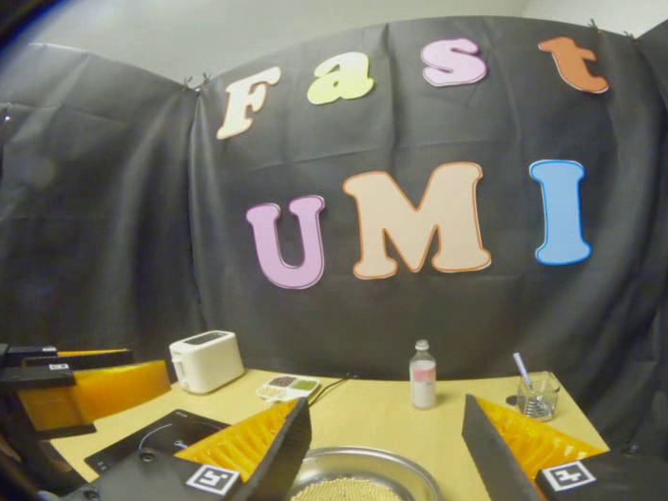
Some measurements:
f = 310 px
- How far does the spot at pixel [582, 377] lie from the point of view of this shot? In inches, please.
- 24.2 in
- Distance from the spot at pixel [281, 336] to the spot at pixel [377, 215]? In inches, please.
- 20.8 in
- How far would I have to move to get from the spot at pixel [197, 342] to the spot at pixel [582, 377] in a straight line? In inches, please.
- 47.1 in
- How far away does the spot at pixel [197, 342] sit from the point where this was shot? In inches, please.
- 33.0 in
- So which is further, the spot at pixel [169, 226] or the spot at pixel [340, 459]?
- The spot at pixel [169, 226]
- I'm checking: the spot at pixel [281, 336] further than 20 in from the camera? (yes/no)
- Yes
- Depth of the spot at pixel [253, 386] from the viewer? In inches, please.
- 31.6 in
